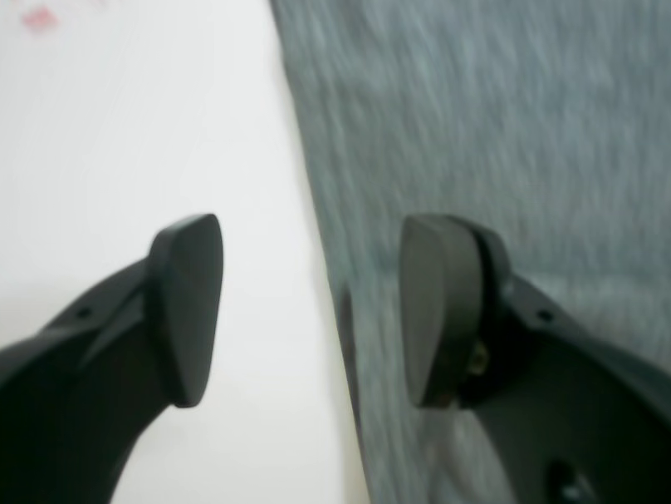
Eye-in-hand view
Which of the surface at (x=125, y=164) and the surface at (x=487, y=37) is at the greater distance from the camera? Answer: surface at (x=125, y=164)
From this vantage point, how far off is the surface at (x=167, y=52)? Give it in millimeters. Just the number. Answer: 251
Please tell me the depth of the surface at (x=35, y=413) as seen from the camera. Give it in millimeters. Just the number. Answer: 61
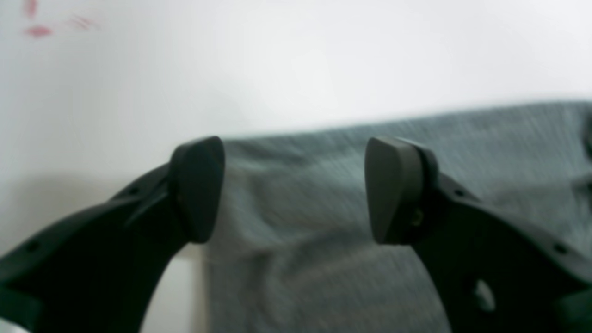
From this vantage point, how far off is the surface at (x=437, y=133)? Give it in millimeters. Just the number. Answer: 219
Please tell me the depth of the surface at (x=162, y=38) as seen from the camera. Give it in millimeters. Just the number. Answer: 212
